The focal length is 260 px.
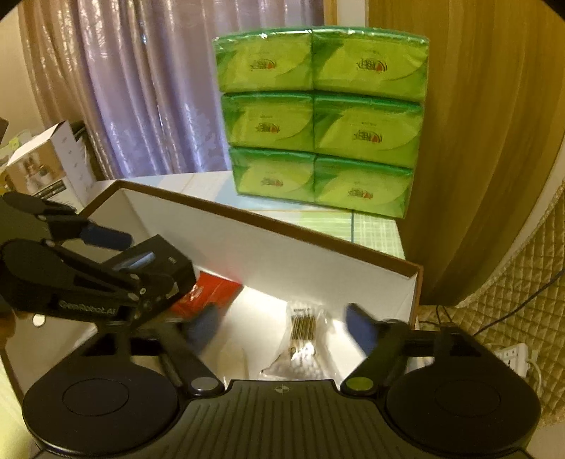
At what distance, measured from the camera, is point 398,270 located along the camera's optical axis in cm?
17.1

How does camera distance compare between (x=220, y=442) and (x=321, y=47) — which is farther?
(x=321, y=47)

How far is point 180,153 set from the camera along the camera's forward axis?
1.26 m

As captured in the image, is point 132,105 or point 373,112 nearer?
point 373,112

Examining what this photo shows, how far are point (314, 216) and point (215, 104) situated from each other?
103.4 centimetres

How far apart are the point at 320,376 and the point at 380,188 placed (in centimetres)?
24.6

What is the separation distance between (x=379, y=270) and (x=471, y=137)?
0.40m

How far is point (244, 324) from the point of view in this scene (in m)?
0.27

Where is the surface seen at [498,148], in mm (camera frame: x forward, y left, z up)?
(359, -424, 187)

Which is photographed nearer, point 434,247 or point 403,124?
point 403,124

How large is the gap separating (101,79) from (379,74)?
141.9cm

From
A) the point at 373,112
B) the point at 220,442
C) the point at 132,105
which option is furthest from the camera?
the point at 132,105

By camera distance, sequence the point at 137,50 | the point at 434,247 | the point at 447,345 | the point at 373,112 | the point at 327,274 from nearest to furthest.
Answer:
the point at 447,345, the point at 327,274, the point at 373,112, the point at 434,247, the point at 137,50

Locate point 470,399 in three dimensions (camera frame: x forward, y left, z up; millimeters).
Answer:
(42, -45, -37)

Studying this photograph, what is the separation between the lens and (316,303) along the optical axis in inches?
10.13

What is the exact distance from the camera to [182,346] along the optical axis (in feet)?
0.24

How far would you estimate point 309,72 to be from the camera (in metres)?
0.26

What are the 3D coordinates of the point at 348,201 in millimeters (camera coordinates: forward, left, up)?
(363, -95, 61)

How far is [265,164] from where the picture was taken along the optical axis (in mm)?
366

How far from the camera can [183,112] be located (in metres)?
1.11

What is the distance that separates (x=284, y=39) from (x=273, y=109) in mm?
96

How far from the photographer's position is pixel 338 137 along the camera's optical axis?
0.992 ft

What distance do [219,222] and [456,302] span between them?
2.561ft
